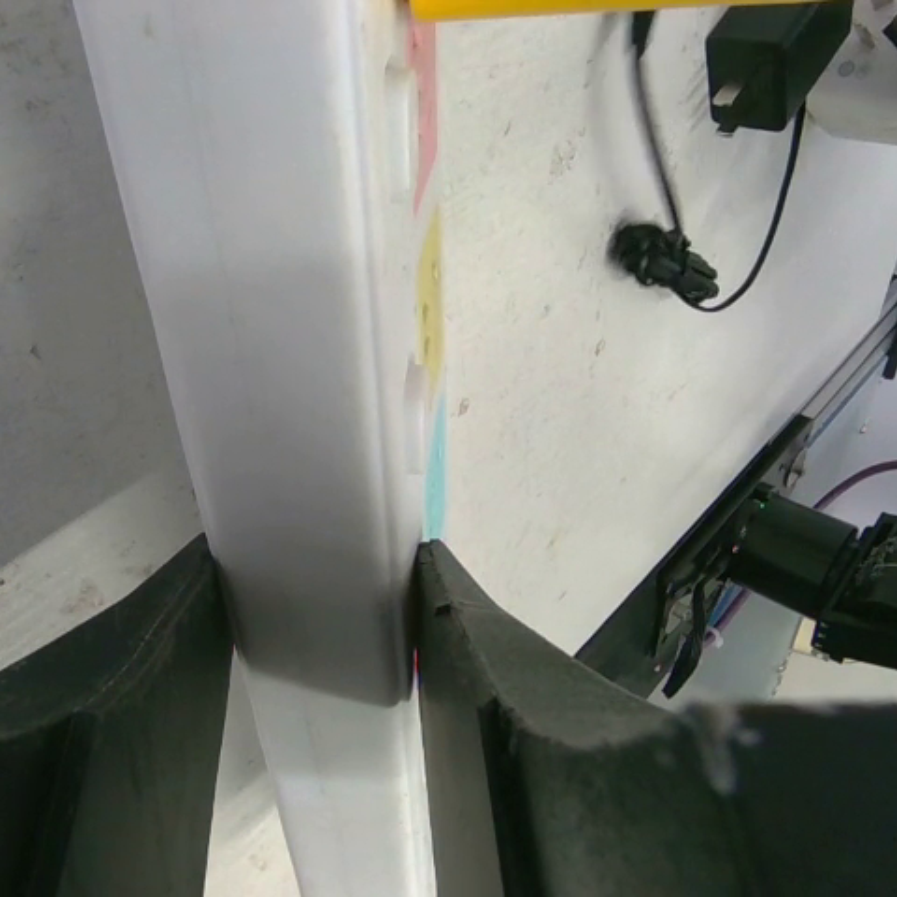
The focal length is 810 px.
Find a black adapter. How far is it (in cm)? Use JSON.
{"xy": [770, 42], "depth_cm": 25.1}
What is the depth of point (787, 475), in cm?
54.7
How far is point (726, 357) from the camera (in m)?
0.39
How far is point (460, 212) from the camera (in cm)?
20.5
